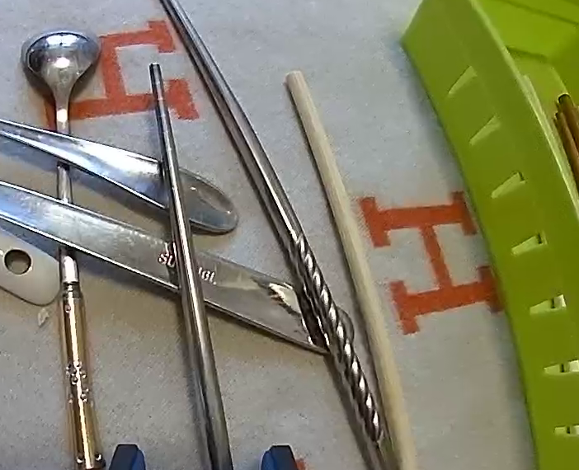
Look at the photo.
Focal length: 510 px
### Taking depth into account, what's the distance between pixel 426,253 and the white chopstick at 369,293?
~0.029 m

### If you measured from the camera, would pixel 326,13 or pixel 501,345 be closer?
pixel 501,345

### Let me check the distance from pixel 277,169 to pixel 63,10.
~0.093 m

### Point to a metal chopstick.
198,303

